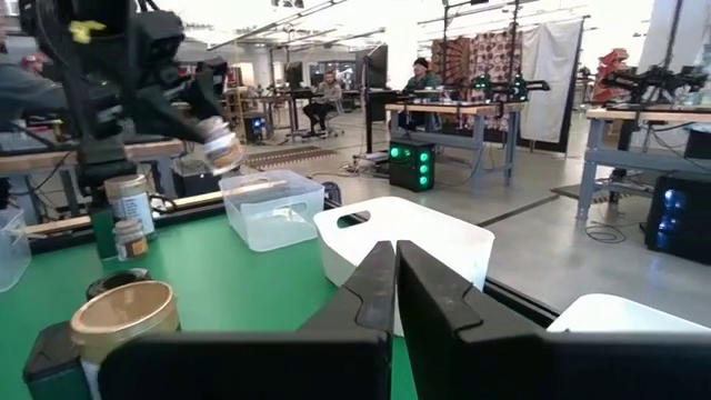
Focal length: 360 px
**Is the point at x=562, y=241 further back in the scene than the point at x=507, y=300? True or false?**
true

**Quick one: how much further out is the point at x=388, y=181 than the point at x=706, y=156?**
I'd say 1.50 metres.

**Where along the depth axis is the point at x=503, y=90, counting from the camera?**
That's 3.32 metres.

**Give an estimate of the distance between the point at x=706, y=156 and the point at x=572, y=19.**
2.33 metres or so.

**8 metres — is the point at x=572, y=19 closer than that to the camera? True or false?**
true

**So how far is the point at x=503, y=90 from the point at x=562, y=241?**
Just about 1.50 metres.

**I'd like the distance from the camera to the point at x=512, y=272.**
Depth: 2.19 metres.

